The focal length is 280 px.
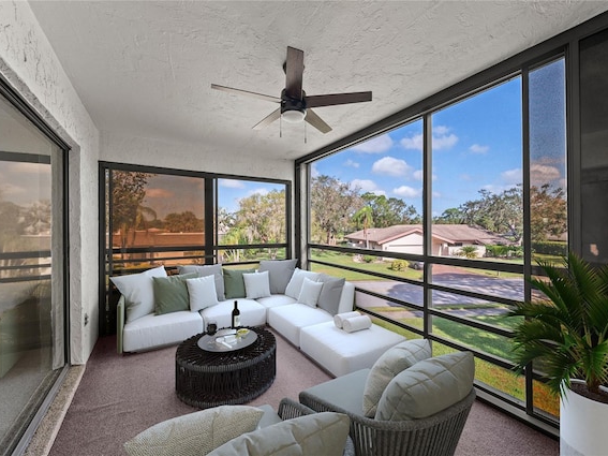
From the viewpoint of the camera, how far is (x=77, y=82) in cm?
265

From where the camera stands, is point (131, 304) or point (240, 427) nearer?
point (240, 427)

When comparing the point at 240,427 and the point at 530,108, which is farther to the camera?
the point at 530,108

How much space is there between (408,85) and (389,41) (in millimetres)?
718

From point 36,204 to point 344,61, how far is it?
2.64m

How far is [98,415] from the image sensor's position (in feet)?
7.58

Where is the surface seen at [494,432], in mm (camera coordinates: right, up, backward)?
(1415, -1514, -2047)

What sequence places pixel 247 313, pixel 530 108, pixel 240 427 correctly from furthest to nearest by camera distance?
1. pixel 247 313
2. pixel 530 108
3. pixel 240 427

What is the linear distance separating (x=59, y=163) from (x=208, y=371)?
8.00 ft

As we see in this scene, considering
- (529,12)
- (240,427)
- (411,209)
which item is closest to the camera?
(240,427)

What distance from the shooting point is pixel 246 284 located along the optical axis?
181 inches

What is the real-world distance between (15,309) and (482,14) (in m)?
3.55

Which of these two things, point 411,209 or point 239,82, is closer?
point 239,82

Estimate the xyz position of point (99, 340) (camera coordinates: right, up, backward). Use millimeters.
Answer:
(-2692, -1485, -3813)

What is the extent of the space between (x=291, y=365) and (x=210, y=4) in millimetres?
3196

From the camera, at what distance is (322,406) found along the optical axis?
1627 mm

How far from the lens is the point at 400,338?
9.48 ft

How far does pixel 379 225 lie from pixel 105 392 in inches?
134

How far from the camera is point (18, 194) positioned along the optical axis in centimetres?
190

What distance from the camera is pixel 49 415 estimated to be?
7.29 feet

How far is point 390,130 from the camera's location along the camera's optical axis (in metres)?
3.55

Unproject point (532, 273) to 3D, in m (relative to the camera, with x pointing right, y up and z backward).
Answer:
(1.76, -0.35, -2.12)

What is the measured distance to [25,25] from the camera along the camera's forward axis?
1.74 meters
